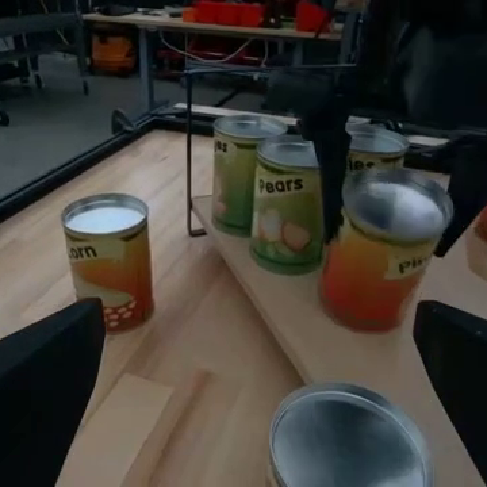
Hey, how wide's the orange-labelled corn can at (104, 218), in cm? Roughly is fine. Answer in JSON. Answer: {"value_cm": 6}
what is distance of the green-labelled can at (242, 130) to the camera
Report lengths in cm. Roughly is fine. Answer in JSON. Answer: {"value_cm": 39}
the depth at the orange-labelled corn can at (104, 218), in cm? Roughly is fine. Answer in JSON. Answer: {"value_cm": 34}
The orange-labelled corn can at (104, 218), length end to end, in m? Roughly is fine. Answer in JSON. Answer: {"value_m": 0.11}
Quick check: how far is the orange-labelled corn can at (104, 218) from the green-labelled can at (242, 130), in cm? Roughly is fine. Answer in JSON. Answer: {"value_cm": 14}
